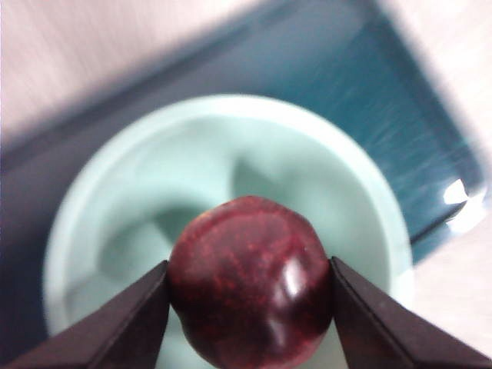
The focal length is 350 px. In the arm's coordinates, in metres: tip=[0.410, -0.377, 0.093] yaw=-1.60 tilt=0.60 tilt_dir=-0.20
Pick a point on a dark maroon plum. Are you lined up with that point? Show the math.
Dark maroon plum: pixel (251, 282)
Spot straight below the gripper: (254, 268)
Error right in the picture ≈ -0.004 m
Error up in the picture ≈ -0.003 m
Picture right, in the arm's axes = (cos(yaw), sin(yaw)) = (cos(-1.60), sin(-1.60)) = (-0.029, -1.000)
Picture up, in the arm's axes = (-sin(yaw), cos(yaw)) = (1.000, -0.029)
Move = error right × picture right + error up × picture up = -0.004 × (-0.029, -1.000) + (-0.003) × (1.000, -0.029) = (-0.003, 0.004) m
New position = tip + move = (0.410, -0.377) + (-0.003, 0.004) = (0.407, -0.373) m
Length of the move = √((-0.003)² + 0.004²) = 0.005 m
Lined up (within 0.02 m)? 0.005 < 0.02, so yes
